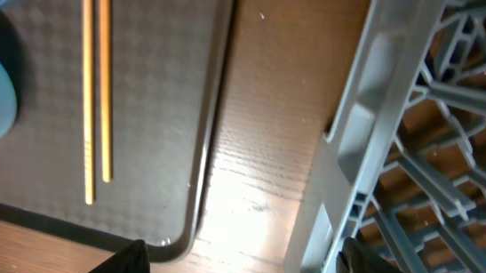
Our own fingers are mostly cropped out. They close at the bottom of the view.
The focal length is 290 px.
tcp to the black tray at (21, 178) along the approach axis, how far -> The black tray at (21, 178): 0.200 m.
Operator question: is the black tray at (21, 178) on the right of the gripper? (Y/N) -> N
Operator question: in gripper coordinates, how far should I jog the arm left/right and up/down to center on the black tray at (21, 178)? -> Shift 0.237 m to the left and 0.077 m down.
